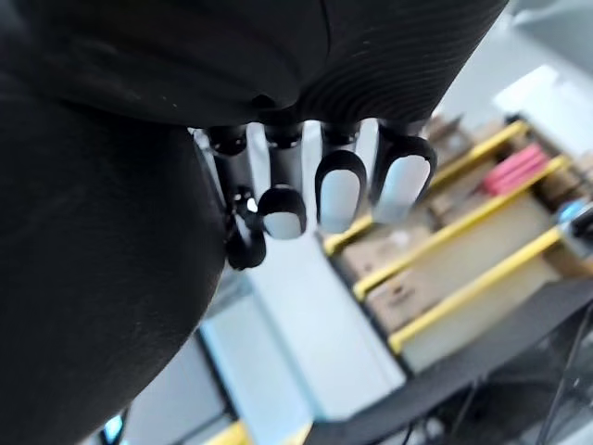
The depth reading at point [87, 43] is 4.3 cm.
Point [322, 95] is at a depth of 6.8 cm.
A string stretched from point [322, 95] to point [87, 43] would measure 4.7 cm.
